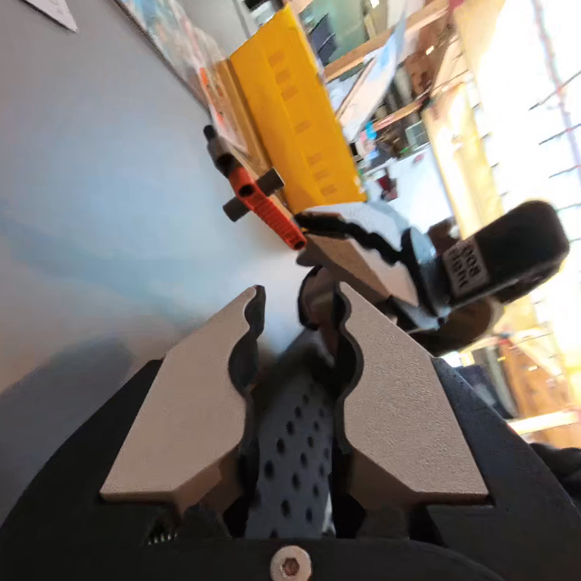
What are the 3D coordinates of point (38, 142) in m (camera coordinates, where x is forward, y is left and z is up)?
(0.160, 0.106, 0.061)

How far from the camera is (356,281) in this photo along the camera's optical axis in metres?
0.19

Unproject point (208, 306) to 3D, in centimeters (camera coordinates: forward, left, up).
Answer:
(23.1, 5.2, -1.1)

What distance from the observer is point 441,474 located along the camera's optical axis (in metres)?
0.06

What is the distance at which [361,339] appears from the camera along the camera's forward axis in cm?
10.0

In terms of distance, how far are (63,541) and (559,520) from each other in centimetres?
8.1

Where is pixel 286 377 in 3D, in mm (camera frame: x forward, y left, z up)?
(257, 2, -65)

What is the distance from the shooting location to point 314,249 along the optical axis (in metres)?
0.18

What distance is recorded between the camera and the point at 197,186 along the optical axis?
0.932ft

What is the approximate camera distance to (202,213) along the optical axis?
275 mm

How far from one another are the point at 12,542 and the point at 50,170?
14.9 cm

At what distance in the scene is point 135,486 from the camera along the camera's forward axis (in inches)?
2.48

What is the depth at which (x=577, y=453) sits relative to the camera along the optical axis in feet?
1.12

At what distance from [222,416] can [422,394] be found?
0.05 metres

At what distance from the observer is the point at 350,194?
515mm
